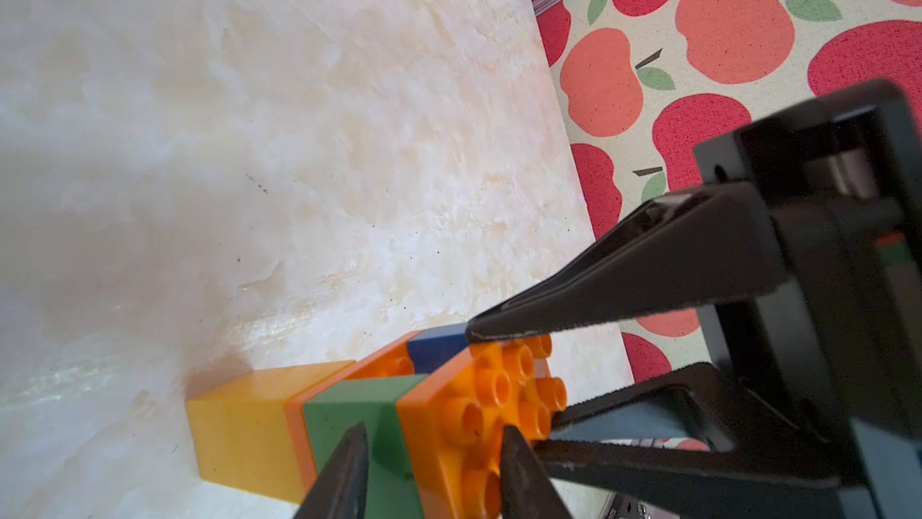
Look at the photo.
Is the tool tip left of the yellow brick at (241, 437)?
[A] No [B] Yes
[A] No

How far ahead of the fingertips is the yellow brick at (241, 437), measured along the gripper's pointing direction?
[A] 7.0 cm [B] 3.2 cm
[B] 3.2 cm

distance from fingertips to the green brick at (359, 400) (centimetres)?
2.1 cm.

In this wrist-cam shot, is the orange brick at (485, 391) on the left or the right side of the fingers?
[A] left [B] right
[B] right

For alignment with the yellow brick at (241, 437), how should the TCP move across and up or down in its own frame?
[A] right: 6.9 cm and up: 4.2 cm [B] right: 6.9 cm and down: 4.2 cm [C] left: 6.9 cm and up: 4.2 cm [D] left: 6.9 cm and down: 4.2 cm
[D] left: 6.9 cm and down: 4.2 cm

